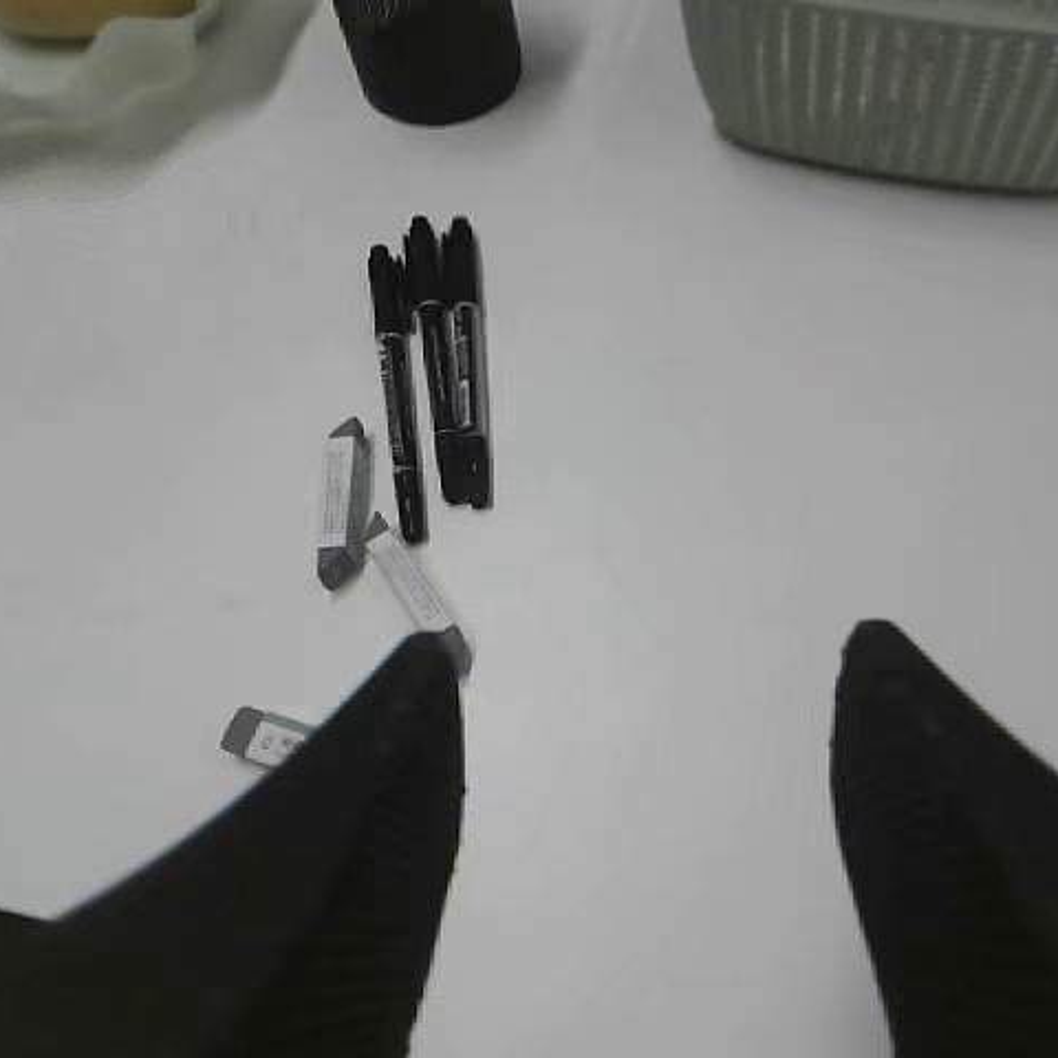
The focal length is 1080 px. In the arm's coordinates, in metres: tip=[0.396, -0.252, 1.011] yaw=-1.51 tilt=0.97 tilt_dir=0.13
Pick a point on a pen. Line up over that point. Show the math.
Pen: at (384, 281)
Going straight down, the gripper lands at: (715, 971)
Gap right in the image ~ -0.120 m
Gap up in the image ~ 0.251 m
Image right, in the arm's axes = (cos(yaw), sin(yaw)) = (cos(-1.51), sin(-1.51)) = (0.061, -0.998)
Image up, in the arm's axes = (-sin(yaw), cos(yaw)) = (0.998, 0.061)
Move = gap right * image right + gap up * image up = -0.120 * (0.061, -0.998) + 0.251 * (0.998, 0.061) = (0.243, 0.135) m
New position = tip + move = (0.396, -0.252) + (0.243, 0.135) = (0.639, -0.117) m
Length of the move = sqrt(0.243**2 + 0.135**2) = 0.278 m
Lined up already (within 0.02 m)? 0.278 >= 0.02, so no
